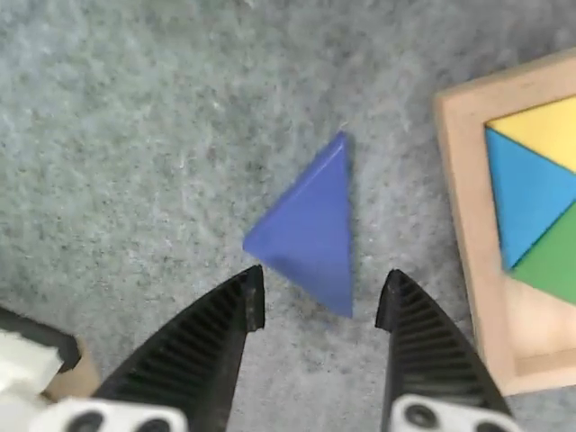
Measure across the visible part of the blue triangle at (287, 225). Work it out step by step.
Real span ≈ 3.3 cm
Endpoints: (253, 227), (348, 224)
Span in pixels = √((348 − 253)² + (227 − 224)²) = 95 px
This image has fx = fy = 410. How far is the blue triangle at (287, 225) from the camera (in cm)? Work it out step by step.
Distance = focal length × real span / span in pixels = 410 × 3.3 / 95 = 14.2 cm
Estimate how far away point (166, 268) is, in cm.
15.0
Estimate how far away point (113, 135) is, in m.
0.128
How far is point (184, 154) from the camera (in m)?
0.130
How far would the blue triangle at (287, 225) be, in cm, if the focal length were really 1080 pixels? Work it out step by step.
Distance = focal length × real span / span in pixels = 1080 × 3.3 / 95 = 37.5 cm
